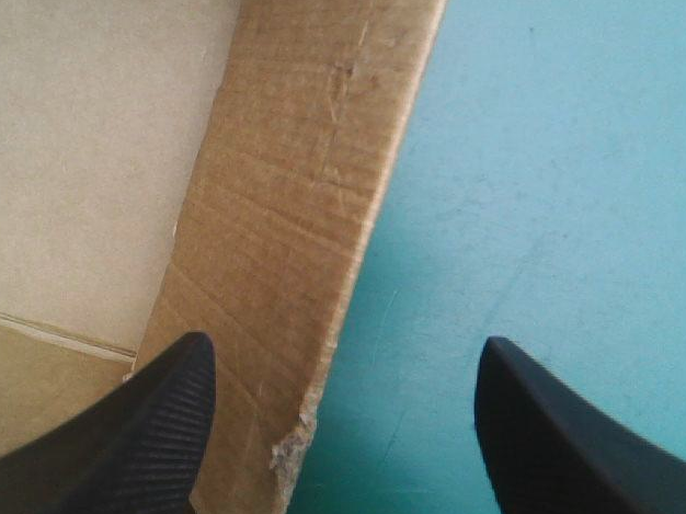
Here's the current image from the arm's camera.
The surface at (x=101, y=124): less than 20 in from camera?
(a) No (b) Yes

b

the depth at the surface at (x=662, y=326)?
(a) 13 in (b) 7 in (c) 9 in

c

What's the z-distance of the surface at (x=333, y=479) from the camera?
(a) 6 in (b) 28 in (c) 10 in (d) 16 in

c

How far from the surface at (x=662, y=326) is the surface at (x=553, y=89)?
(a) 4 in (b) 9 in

a

